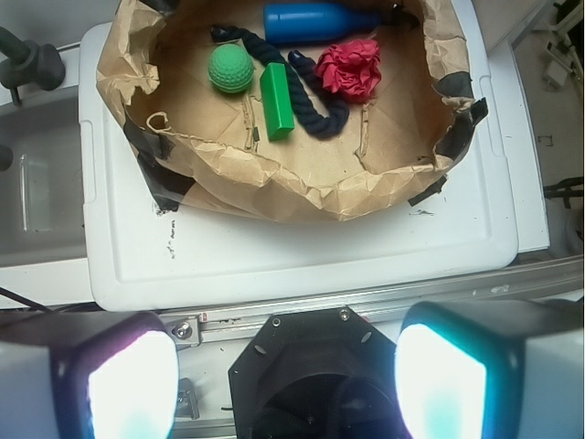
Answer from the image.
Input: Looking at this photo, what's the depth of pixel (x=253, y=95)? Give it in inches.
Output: Approx. 11.3 inches.
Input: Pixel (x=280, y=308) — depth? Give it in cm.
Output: Approx. 27.9 centimetres.
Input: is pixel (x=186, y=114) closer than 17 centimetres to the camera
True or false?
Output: False.
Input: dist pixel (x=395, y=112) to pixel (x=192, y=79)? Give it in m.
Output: Approx. 0.198 metres.
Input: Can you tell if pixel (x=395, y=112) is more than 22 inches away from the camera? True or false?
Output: False.
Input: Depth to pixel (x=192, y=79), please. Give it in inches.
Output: Approx. 11.3 inches.
